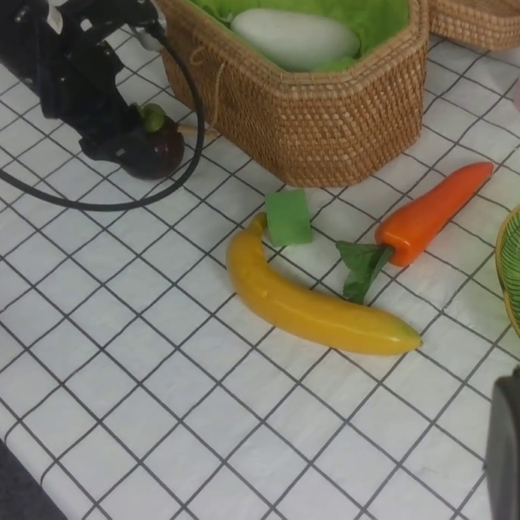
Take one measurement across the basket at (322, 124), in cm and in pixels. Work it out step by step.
Actual size: about 21.0 cm
Edges: (194, 81), (423, 94)
Size in the image = sqrt((423 - 194)^2 + (94 - 81)^2) = 229 px
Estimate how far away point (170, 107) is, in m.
0.706
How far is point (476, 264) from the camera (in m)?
0.563
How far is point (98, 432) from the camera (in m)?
0.511
